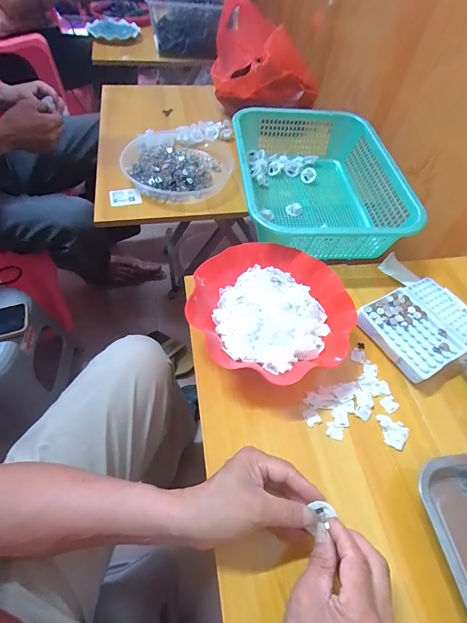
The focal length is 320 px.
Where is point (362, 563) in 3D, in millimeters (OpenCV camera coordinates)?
(105, 204, 261)

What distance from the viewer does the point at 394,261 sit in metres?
0.595

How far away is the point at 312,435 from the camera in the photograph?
0.410 meters

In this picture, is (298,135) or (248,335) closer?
(248,335)

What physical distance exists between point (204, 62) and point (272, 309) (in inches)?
49.61

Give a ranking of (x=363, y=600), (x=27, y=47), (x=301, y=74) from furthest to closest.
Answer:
1. (x=27, y=47)
2. (x=301, y=74)
3. (x=363, y=600)

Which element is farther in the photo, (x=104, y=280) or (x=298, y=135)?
(x=104, y=280)

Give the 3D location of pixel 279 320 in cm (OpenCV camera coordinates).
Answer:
(6.3, 1.3, 44.5)

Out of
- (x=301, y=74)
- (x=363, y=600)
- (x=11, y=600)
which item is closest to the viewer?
(x=363, y=600)

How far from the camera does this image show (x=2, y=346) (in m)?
0.658

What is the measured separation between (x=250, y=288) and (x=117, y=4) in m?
1.472

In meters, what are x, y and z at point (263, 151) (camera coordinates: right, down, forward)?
(0.069, -0.370, 0.746)

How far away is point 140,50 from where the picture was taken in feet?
3.830

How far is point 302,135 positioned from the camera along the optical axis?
748 mm

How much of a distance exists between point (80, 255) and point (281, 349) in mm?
558

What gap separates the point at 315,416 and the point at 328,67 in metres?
1.238

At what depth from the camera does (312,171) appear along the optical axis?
714 millimetres

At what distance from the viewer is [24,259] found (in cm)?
75.5

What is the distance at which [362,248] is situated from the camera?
0.563 meters

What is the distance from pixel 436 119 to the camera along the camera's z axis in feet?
2.362

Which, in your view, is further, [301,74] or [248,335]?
[301,74]

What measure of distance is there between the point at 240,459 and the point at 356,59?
4.071ft

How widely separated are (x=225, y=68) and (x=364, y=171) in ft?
1.692
